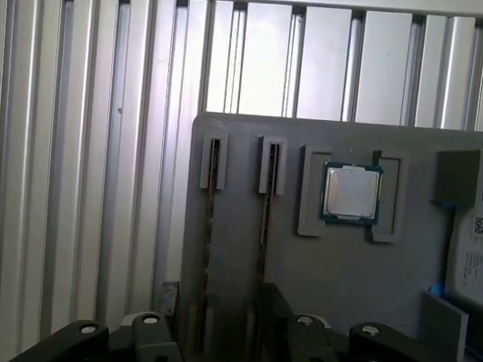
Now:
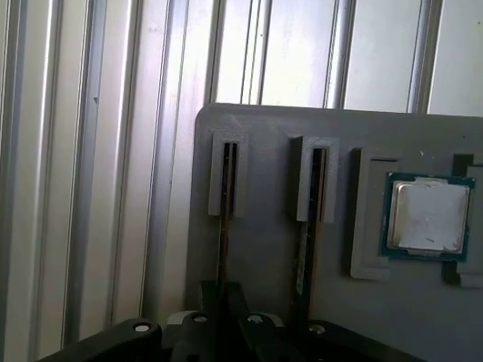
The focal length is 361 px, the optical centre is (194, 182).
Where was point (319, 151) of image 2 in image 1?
[274, 146]
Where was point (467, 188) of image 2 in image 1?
[377, 173]
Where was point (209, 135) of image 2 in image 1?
[201, 134]
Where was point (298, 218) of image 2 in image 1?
[260, 191]
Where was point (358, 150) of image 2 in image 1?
[304, 146]
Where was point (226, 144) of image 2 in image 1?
[213, 140]
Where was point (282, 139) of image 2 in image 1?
[252, 137]
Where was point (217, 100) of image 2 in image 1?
[207, 109]
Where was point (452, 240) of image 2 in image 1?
[367, 209]
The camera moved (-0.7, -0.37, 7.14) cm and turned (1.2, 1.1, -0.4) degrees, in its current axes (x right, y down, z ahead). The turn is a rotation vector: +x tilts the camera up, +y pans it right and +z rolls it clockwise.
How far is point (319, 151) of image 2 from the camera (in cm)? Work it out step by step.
Same point in image 1: (274, 146)
Lens distortion: small
Corrected for the turn = (274, 146) rotated by (-1.2, -1.1, 0.4) degrees = (267, 154)
Shift in x = 267 − 319 = -52 px
Pixels from centre = 267 − 194 = 73 px
Depth = (focal length × move right − pixels from centre × move ahead) / shift = (361 × (-0.7) − 73 × 7.14) / (-52) = (-252.7 − 521.22) / (-52) = -773.92 / (-52) = 14.9 cm
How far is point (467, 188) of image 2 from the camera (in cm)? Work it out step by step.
Same point in image 1: (377, 173)
Lens distortion: small
Corrected for the turn = (377, 173) rotated by (-1.2, -1.1, 0.4) degrees = (368, 182)
Shift in x = 368 − 467 = -99 px
Pixels from centre = 368 − 194 = 174 px
Depth = (focal length × move right − pixels from centre × move ahead) / shift = (361 × (-0.7) − 174 × 7.14) / (-99) = (-252.7 − 1242.36) / (-99) = -1495.06 / (-99) = 15.1 cm
